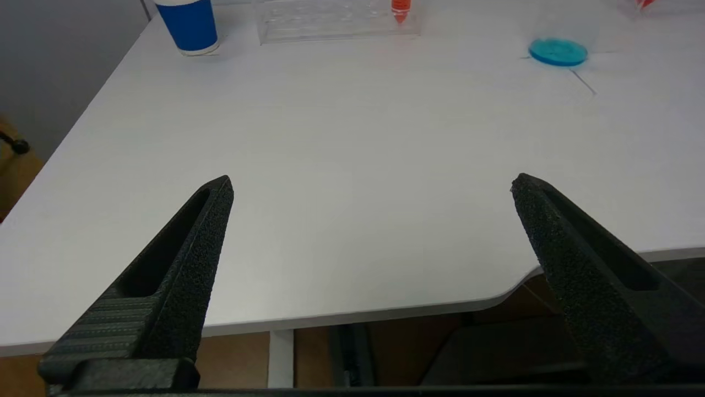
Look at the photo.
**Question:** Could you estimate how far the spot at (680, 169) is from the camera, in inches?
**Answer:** Approximately 12.5 in.

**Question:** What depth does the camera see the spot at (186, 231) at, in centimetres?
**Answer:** Approximately 9.4 cm.

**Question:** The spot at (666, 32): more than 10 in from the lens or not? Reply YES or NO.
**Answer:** YES.

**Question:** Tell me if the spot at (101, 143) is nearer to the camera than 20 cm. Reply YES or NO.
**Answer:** NO.

